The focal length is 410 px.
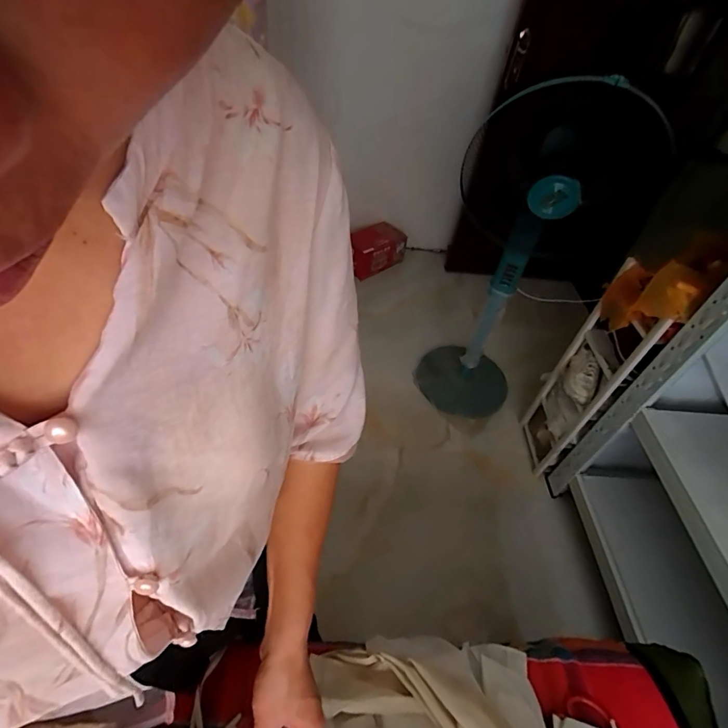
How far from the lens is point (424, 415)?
1688mm

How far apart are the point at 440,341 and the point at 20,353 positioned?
5.493 feet

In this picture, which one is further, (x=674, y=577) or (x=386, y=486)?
(x=386, y=486)

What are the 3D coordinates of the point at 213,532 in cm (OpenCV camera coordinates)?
(-9.1, 10.1, 24.9)

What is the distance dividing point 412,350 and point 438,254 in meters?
0.740

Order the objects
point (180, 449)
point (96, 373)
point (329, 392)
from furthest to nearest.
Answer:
point (329, 392) > point (180, 449) > point (96, 373)

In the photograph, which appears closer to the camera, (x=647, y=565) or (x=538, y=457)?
(x=647, y=565)

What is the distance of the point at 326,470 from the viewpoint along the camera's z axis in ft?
1.395

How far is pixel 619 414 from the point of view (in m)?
1.138

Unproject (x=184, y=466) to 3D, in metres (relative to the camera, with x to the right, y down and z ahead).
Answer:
(-0.100, 0.057, 0.231)

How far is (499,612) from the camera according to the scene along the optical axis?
1387 mm

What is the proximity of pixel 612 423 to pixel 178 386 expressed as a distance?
1.239m

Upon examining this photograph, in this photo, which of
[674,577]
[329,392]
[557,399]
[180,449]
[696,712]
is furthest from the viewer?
[557,399]

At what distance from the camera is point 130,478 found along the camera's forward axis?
0.670ft

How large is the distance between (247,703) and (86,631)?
0.525 meters

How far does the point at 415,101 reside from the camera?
66.37 inches

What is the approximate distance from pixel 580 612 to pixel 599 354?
74.4 centimetres

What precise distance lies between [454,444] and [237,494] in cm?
140.8

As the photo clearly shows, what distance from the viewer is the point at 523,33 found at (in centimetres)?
141.2

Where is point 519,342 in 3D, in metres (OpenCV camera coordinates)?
(0.611, -0.085, 1.626)

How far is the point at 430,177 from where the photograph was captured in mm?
1792

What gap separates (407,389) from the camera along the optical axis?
175.3 cm
